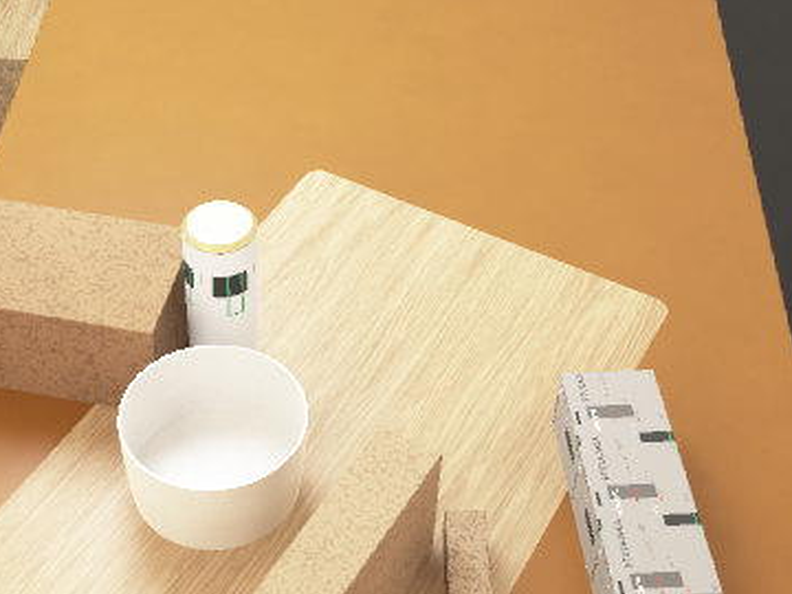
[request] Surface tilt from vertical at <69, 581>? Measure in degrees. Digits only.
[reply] 90
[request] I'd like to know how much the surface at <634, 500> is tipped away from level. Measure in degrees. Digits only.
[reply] 0
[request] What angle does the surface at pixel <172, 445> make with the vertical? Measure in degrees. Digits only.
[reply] 90
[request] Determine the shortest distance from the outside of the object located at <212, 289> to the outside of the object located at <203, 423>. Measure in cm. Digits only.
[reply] 2.9
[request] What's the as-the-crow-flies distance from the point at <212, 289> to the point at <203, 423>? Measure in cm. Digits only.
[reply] 9.9
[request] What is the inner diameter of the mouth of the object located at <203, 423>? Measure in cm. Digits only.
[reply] 12.2
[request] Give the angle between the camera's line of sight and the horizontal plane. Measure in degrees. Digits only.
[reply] 45
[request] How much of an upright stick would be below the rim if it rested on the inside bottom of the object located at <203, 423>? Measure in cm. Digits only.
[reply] 6.2
